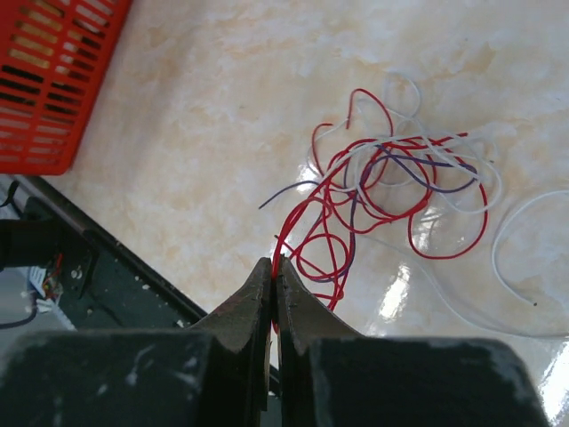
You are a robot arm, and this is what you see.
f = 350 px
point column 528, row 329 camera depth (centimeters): 20.8
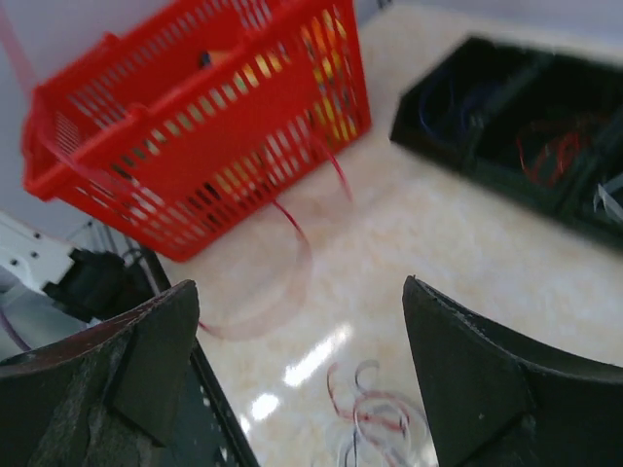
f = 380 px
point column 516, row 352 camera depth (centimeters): 8.1
